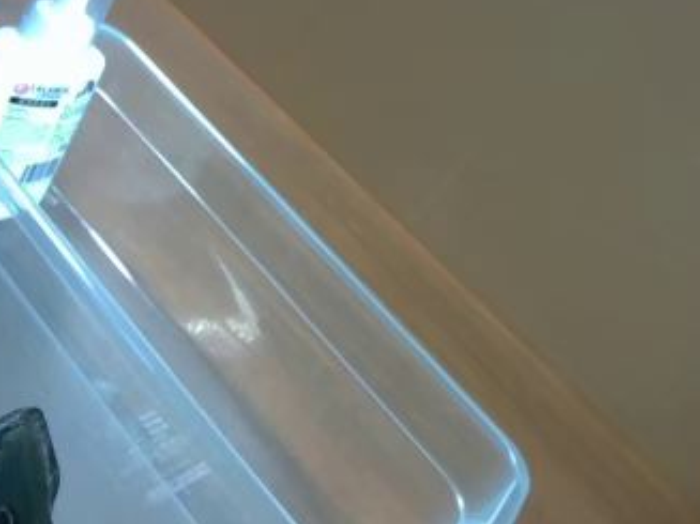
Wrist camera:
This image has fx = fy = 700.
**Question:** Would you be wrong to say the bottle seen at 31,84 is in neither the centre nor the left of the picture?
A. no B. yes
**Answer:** B

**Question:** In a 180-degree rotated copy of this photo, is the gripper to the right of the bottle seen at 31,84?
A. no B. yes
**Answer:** A

